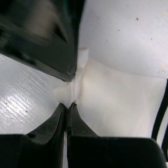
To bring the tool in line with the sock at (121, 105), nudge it right.
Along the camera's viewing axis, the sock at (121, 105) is 15.8 cm out.
